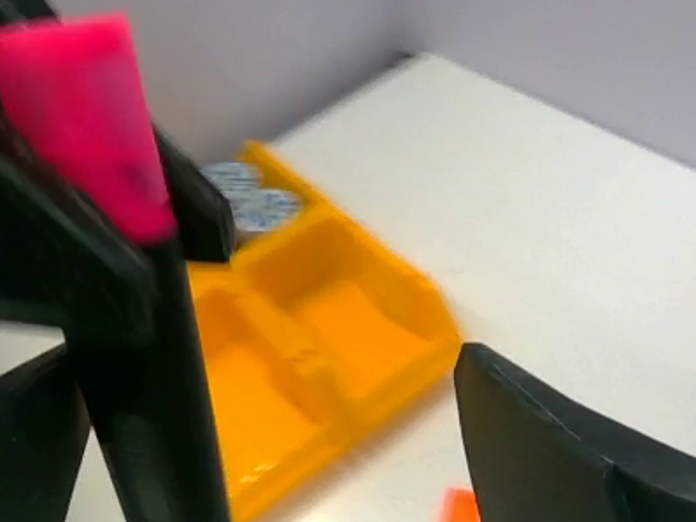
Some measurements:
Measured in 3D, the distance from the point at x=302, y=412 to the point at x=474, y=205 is 0.289 m.
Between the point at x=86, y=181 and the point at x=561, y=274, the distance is 0.591 m.
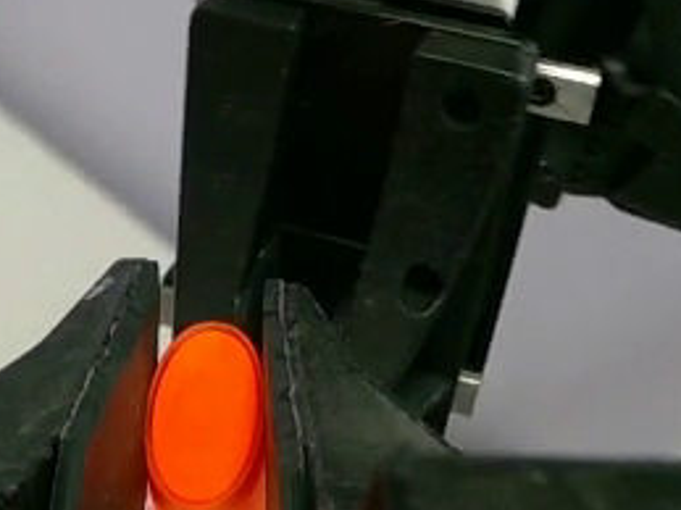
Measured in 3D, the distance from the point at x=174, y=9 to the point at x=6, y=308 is 0.319 m.
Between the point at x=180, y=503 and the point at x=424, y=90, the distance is 0.084 m.
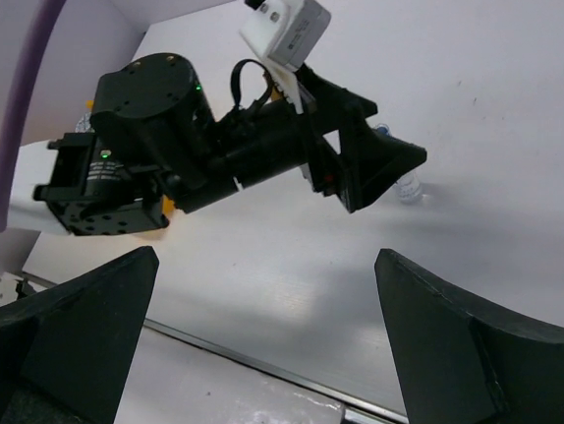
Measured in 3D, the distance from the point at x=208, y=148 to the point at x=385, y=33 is 0.464 m.
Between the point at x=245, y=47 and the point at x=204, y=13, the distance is 0.230 m.
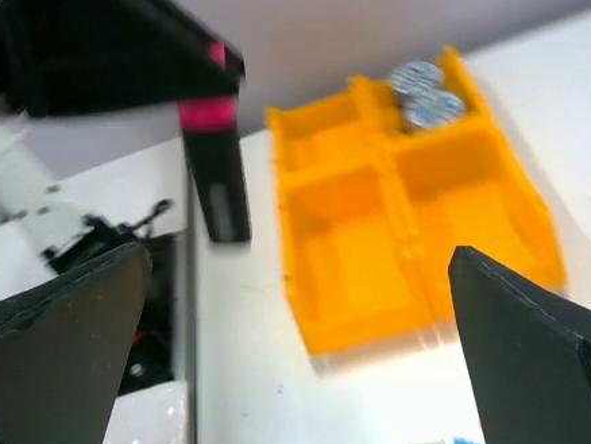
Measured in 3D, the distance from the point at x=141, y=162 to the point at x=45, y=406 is 0.743 m.
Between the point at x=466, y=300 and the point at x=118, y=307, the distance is 0.087 m.
